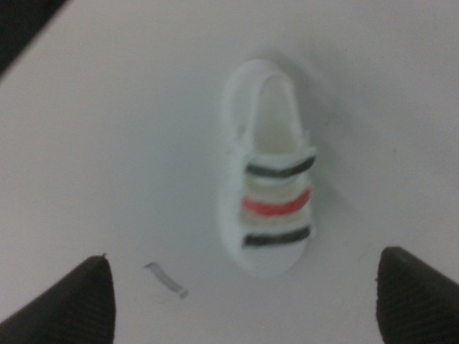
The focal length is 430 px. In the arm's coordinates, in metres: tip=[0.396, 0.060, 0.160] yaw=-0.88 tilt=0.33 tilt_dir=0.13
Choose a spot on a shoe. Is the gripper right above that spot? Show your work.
Shoe: pixel (270, 182)
Spot straight below the gripper: (197, 195)
Offset right in the image ≈ 0.036 m
Offset up in the image ≈ 0.012 m
Image right, in the arm's axes = (cos(yaw), sin(yaw)) = (cos(-0.88), sin(-0.88)) = (0.637, -0.771)
Image up, in the arm's axes = (-sin(yaw), cos(yaw)) = (0.771, 0.637)
Move = offset right × image right + offset up × image up = 0.036 × (0.637, -0.771) + 0.012 × (0.771, 0.637) = (0.032, -0.020) m
Target = tip + move = (0.396, 0.060) + (0.032, -0.020) = (0.428, 0.040) m
Distance to move = √(0.032² + (-0.020)²) = 0.038 m
Lined up (within 0.02 m)? 0.038 ≥ 0.02, so no
